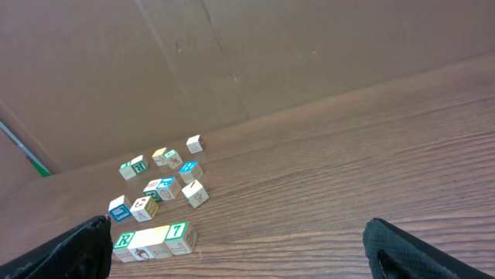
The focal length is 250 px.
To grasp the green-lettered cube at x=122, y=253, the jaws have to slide left.
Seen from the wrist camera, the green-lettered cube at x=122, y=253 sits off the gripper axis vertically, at 8.8 inches down.
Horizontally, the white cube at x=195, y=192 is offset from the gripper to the left.
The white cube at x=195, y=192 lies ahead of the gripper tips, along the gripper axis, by 10.3 inches.
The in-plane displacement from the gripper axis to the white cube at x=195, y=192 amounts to 3.3 inches left and 7.0 inches down.
